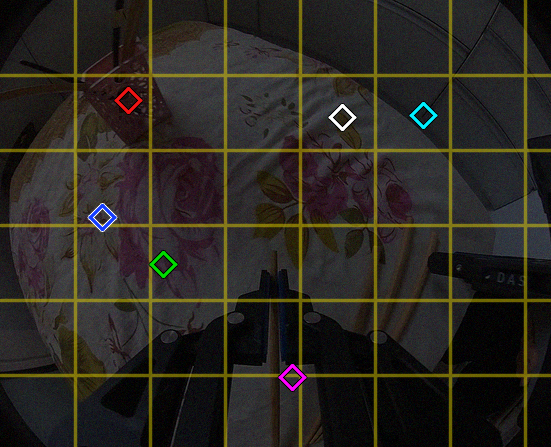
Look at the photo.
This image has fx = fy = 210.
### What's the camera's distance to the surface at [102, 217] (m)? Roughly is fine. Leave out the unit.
0.18

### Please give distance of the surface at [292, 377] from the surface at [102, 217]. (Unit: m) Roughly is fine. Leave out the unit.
0.25

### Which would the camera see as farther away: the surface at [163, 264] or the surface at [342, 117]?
surface at [342, 117]

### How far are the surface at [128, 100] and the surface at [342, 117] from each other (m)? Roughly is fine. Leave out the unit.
0.23

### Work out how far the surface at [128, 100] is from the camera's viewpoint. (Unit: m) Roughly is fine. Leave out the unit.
0.15

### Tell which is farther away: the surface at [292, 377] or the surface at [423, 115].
surface at [423, 115]

